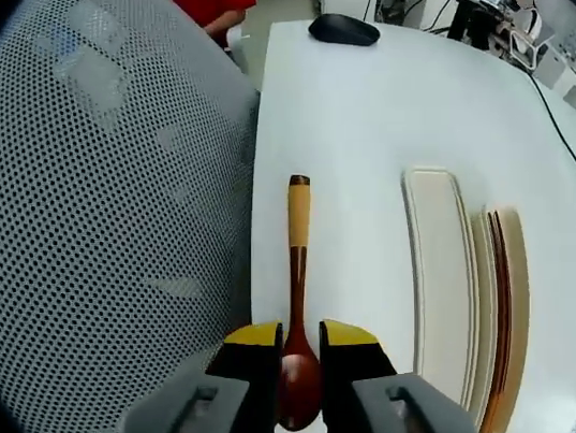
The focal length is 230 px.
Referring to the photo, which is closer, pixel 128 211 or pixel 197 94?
pixel 128 211

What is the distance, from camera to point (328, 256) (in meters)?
0.157

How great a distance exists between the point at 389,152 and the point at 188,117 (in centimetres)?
16.7

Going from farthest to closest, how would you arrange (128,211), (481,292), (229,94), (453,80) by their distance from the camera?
1. (453,80)
2. (229,94)
3. (481,292)
4. (128,211)

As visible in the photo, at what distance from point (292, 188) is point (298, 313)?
0.293ft

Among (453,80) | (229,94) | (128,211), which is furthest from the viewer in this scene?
(453,80)

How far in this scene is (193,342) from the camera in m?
0.130

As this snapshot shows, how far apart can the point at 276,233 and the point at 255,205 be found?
0.028 metres

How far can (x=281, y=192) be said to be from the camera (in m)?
0.177

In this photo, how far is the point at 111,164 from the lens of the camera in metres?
0.092

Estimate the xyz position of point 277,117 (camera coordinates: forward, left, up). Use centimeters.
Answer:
(20.4, 1.1, 9.5)

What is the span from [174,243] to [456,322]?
8.34 inches

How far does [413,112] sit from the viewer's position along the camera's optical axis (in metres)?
0.192

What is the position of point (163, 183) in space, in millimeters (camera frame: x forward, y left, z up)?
(126, 78, 21)

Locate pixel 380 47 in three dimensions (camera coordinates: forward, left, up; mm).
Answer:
(238, -128, 242)

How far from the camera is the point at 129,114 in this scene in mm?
100

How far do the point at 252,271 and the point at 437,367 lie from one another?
0.163 meters

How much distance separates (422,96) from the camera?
0.200m

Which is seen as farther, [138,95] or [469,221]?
[469,221]

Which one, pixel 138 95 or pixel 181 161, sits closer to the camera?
pixel 138 95

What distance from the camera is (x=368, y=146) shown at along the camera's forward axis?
0.183 m

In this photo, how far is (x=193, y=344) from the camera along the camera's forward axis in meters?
0.128
